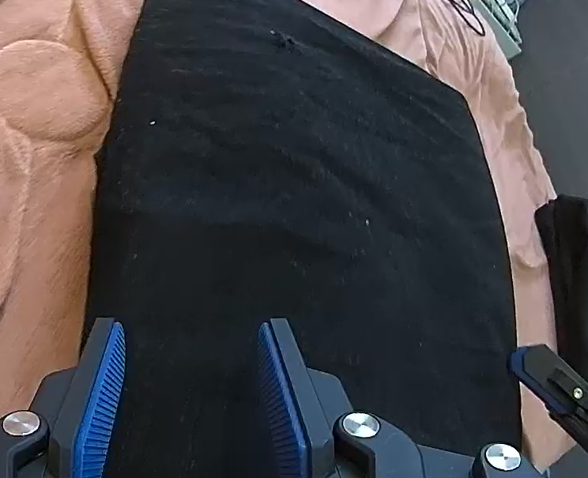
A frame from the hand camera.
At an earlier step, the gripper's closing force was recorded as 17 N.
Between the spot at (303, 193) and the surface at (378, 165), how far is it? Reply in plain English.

It's about 2.2 inches.

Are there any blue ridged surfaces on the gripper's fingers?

Yes, the fingers have blue ridged surfaces.

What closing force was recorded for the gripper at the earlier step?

The recorded closing force was 17 N.

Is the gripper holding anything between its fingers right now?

No, the gripper's fingers are open with nothing held between them.

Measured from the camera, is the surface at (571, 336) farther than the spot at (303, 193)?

Yep

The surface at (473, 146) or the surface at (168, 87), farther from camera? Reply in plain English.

The farther one is the surface at (473, 146).

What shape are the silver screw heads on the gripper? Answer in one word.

Round

